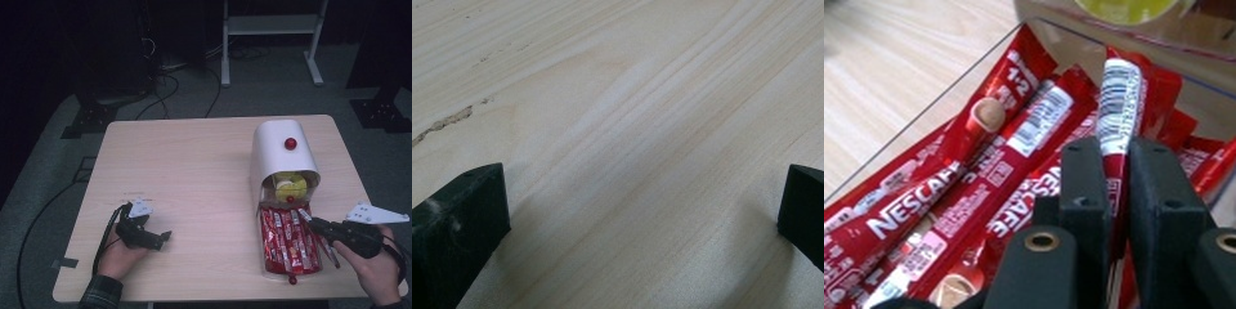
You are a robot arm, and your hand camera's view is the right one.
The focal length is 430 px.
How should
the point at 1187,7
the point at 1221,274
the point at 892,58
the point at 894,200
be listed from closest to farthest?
the point at 1221,274 → the point at 1187,7 → the point at 894,200 → the point at 892,58

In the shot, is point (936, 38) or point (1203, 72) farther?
point (936, 38)

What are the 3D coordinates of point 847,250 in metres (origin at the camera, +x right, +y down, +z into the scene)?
(-0.060, 0.031, 0.149)

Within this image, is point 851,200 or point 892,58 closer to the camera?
point 851,200

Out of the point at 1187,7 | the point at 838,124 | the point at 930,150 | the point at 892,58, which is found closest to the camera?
the point at 1187,7

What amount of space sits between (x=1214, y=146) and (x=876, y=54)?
11.42 inches

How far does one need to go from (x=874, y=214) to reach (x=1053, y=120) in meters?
0.075

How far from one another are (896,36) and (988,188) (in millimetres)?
253

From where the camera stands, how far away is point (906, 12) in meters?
0.397

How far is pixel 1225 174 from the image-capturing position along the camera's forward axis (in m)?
0.135

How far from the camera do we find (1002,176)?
6.63 inches

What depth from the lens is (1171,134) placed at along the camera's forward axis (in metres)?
0.155

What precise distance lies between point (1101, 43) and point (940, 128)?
7.7 centimetres

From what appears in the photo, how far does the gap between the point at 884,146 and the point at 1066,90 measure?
14.3 cm

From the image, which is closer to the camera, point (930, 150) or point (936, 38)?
point (930, 150)

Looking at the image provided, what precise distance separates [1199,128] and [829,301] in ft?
0.475

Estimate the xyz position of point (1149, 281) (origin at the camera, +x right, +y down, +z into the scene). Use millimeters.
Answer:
(21, 22, 74)

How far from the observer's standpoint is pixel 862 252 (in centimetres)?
15.1

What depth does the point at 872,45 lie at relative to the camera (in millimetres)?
371

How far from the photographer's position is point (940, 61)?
33.9 centimetres

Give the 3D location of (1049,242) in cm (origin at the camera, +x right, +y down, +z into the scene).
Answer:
(0.3, 1.4, 7.0)

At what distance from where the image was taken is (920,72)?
13.12 inches

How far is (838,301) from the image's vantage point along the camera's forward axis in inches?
5.92
